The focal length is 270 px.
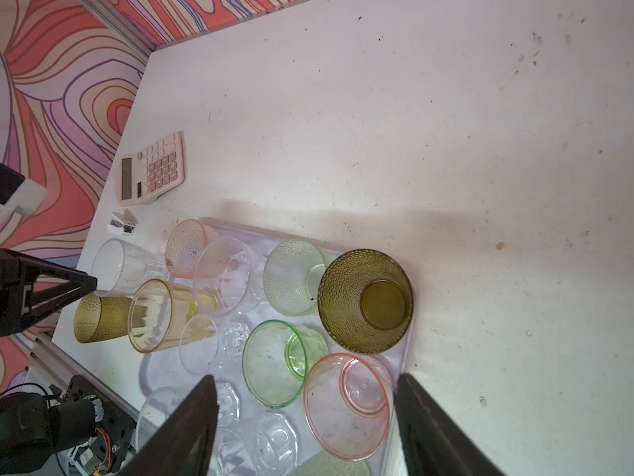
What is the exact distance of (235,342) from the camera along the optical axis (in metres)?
0.364

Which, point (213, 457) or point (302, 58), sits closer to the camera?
point (213, 457)

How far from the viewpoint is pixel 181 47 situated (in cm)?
62.2

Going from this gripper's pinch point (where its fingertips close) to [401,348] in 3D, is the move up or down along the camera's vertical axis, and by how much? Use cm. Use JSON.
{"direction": "down", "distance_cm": 5.7}

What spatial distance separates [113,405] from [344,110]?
22.60 inches

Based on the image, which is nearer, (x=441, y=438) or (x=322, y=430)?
(x=441, y=438)

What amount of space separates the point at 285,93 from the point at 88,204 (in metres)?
0.580

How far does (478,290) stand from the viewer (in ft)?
0.892

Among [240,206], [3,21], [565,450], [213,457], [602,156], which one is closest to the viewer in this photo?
[565,450]

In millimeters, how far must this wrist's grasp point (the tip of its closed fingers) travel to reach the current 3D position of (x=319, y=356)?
186

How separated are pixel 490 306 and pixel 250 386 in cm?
24.3

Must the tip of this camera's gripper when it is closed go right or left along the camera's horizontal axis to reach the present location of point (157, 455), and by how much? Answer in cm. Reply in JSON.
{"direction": "left", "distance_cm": 3.1}

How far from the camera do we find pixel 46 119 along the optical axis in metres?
0.555

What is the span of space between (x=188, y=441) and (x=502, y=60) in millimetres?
422

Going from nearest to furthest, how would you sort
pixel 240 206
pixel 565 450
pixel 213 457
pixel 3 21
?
1. pixel 565 450
2. pixel 213 457
3. pixel 240 206
4. pixel 3 21

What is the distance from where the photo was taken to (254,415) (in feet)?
1.080

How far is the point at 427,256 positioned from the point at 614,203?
156 mm

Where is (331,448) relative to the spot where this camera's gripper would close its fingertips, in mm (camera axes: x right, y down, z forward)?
(18, 109, 122)

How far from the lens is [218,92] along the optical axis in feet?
1.696

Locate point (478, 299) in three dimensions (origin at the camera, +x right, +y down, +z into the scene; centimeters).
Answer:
(15.7, 5.6, 27.0)

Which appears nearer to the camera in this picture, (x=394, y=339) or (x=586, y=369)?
(x=394, y=339)

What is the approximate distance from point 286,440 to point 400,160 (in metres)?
0.338

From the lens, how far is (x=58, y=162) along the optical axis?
58.0 cm

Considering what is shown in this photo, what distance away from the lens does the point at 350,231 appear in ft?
1.112

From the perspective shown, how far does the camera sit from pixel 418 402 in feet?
0.256

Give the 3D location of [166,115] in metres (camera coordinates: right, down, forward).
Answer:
(-0.339, -0.257, 0.576)

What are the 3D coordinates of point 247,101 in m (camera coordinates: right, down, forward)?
(-0.128, -0.232, 0.476)
